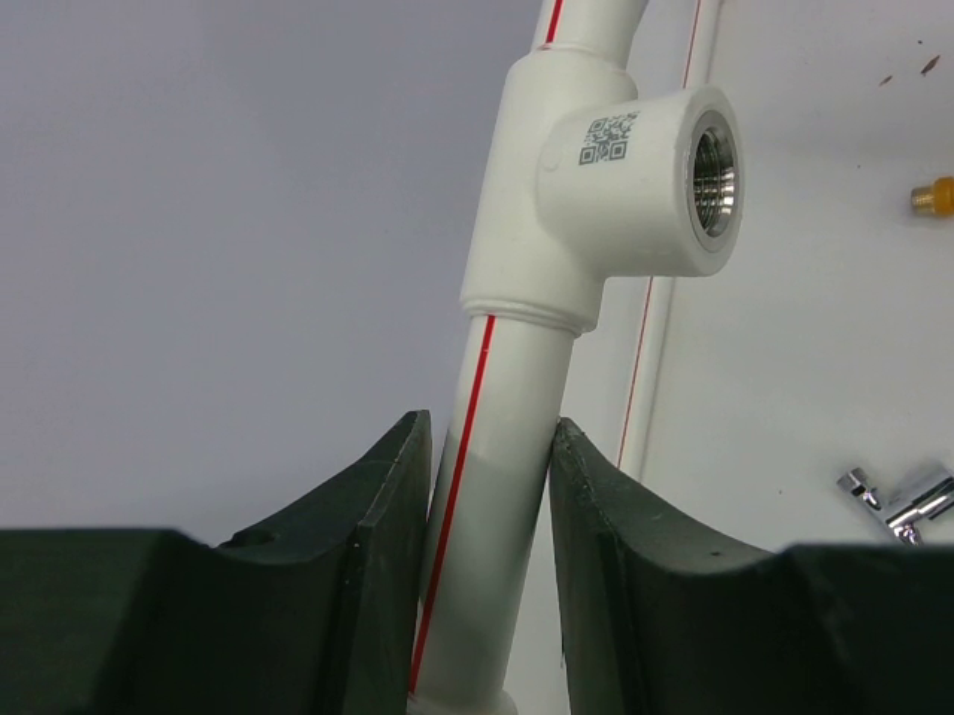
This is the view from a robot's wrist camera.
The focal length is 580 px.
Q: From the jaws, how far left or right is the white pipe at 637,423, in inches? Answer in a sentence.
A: The side-to-side move that centers the gripper on the white pipe at 637,423 is 5.4 inches right.
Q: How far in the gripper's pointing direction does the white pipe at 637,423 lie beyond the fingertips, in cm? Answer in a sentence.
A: The forward offset of the white pipe at 637,423 from the gripper's fingertips along the gripper's pointing direction is 22.0 centimetres.
